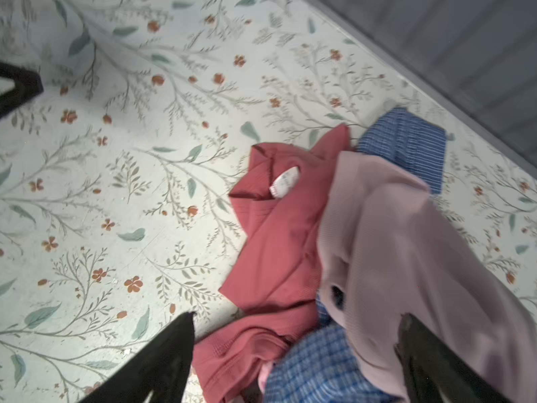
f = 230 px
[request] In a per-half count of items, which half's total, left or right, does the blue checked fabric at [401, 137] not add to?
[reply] left
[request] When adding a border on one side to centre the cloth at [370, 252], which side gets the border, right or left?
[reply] right
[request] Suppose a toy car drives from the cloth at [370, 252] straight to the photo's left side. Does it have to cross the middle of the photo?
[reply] yes
